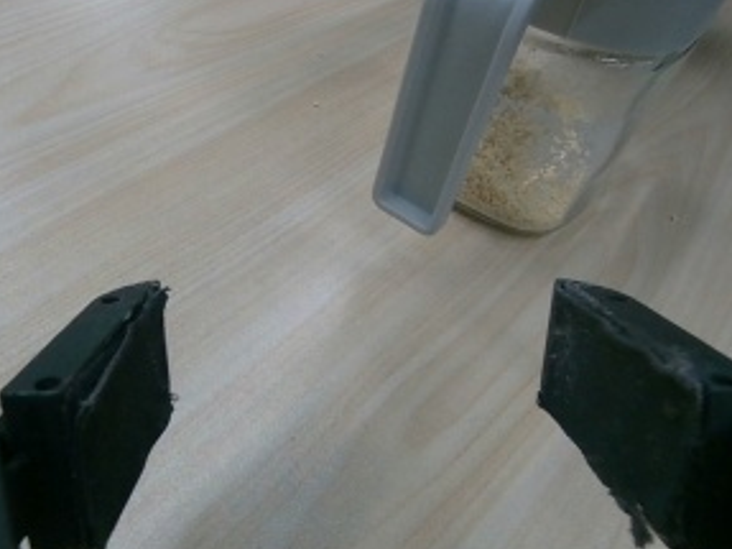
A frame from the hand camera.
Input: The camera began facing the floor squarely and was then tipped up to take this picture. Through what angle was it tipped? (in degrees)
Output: 39°
